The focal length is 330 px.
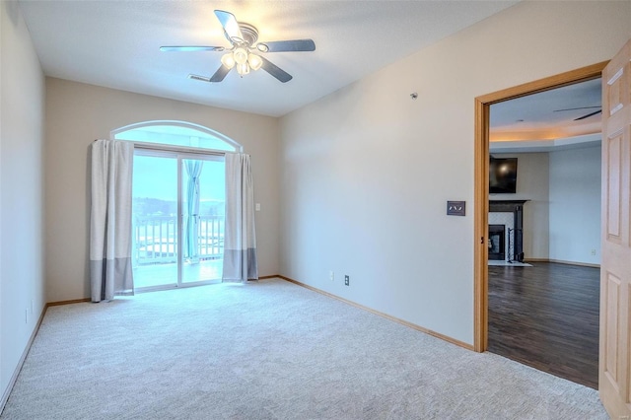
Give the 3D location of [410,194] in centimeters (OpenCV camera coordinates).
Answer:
(98, -16, 337)

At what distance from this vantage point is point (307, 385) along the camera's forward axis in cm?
225

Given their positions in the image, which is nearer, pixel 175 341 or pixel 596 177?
pixel 175 341

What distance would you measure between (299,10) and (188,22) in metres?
0.95

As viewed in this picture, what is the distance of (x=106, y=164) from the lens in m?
4.31

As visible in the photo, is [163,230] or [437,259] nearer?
[437,259]

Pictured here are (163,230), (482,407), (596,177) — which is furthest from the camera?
(596,177)

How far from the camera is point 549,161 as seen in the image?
7.36 metres

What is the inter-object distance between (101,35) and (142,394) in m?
3.05

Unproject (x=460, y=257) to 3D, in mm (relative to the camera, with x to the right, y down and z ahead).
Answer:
(1304, 429, 2924)

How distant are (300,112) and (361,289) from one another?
2.90 metres

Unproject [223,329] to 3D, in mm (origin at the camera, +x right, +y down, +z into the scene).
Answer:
(-930, 1209, 3289)

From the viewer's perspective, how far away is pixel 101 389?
7.22 ft

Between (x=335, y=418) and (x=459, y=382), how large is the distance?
98 cm

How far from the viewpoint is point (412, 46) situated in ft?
10.5

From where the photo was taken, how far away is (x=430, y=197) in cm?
318

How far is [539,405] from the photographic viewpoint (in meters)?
2.02

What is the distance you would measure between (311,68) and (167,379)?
327 centimetres

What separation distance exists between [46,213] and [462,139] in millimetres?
4784

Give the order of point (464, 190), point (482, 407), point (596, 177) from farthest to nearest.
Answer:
1. point (596, 177)
2. point (464, 190)
3. point (482, 407)

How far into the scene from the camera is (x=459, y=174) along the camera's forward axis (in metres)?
2.93

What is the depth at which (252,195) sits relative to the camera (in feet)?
18.0
